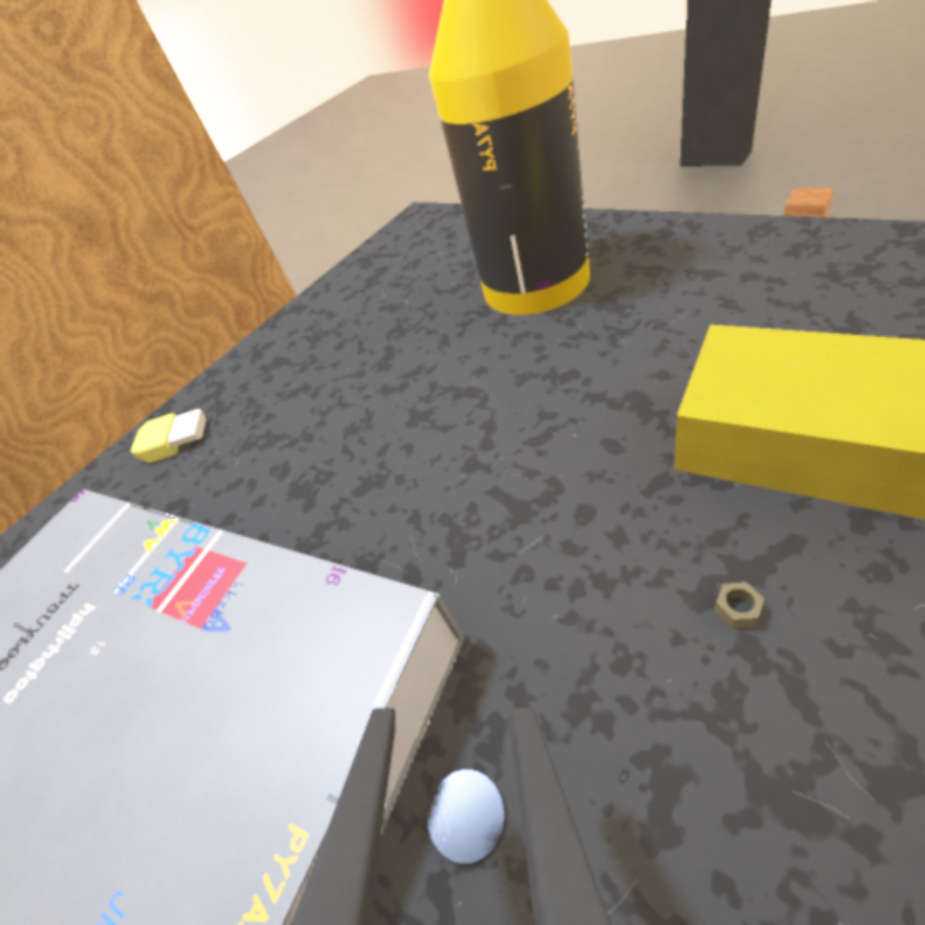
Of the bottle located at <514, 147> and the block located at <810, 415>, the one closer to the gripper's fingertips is the block.
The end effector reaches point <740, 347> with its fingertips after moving 11.8 cm right, 8.3 cm up and 11.2 cm forward.
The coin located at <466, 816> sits 16.0 cm from the camera.
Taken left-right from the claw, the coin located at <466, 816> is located 0.4 cm right.
